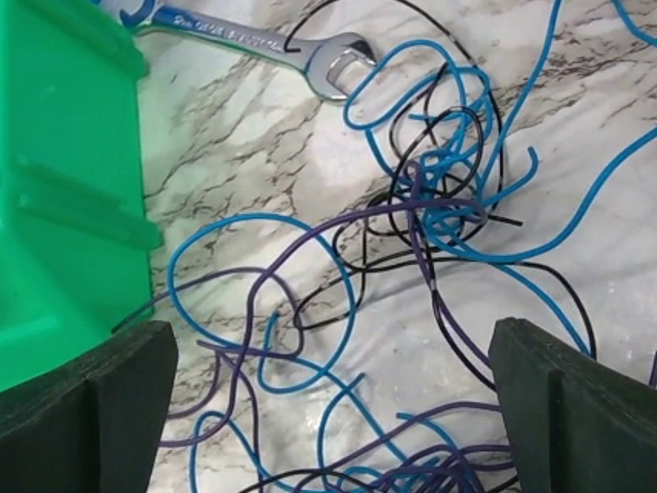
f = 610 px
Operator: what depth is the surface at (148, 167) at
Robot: Relative to the camera, the surface at (148, 167) sits at a depth of 0.282 meters.
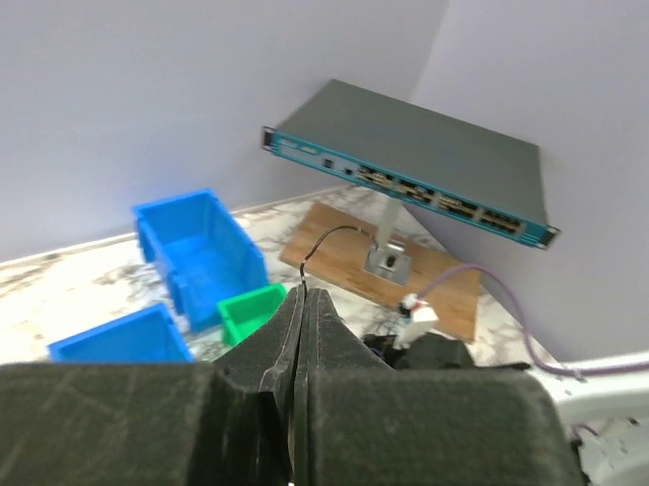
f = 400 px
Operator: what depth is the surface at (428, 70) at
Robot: Relative to the camera, the surface at (428, 70) sits at a depth of 0.945 meters.
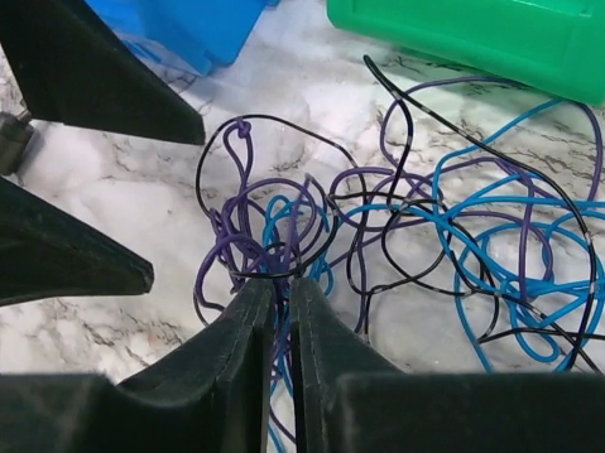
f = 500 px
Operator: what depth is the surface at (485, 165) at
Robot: Relative to the camera, the surface at (485, 165) sits at a depth of 0.198 meters.
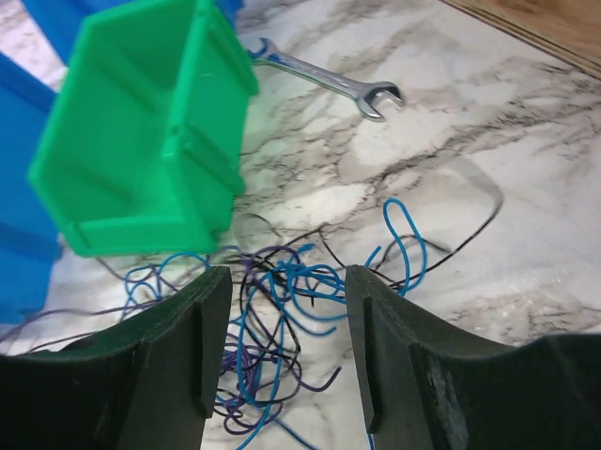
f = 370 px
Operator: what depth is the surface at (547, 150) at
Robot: Relative to the camera, the surface at (547, 150) sits at a depth of 0.208 meters.
